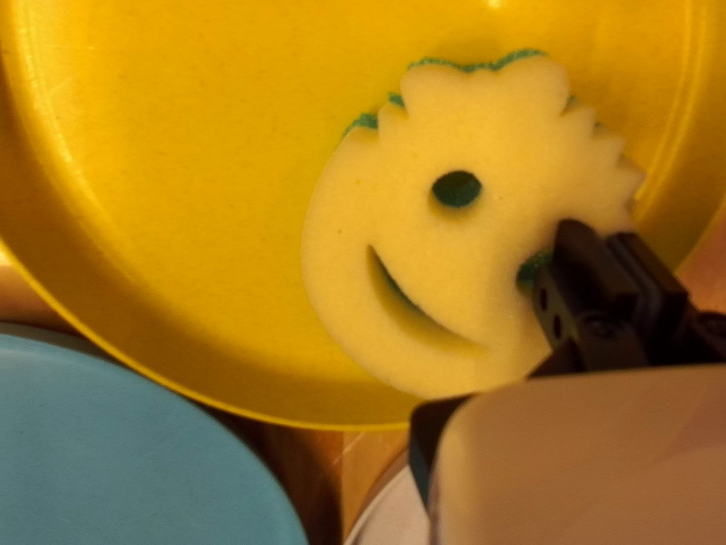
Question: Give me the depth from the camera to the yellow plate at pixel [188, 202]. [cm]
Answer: Looks like 18.3 centimeters.

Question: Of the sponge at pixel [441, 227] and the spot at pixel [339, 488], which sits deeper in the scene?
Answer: The spot at pixel [339, 488], I'd say.

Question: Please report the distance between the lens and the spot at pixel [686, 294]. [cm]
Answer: 11.5 centimeters or so.

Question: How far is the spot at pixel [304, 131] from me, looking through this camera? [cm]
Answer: Around 17.9 centimeters.

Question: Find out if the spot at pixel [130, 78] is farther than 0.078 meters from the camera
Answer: yes

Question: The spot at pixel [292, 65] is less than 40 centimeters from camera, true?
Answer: yes

